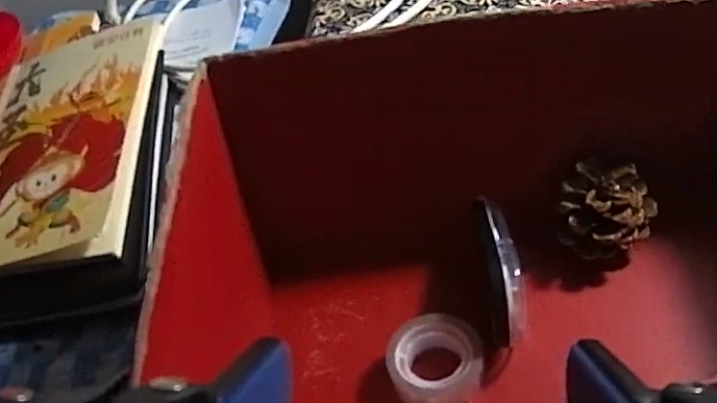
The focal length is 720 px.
(1) Would cropping away the left half of the photo leave the round disc in it?
Solution: yes
(2) A lid slides in horizontally and hides the round disc only after hiding the picture book. From which side of the image does it enter: right or left?
Solution: left
(3) Suppose the image is cut down the middle and the two halves trade places. Would the picture book then sit in the left-hand half?
Solution: no
(4) Suppose the image is a map with north at the top. Is the round disc north of the picture book?
Solution: no
(5) A card covers exactly one half of the image, right or left. Which half must it be if the pine cone is showing?
Solution: left
(6) If you cut the photo in half but wanted to keep the pine cone, which half would you keep, left or right?
Solution: right
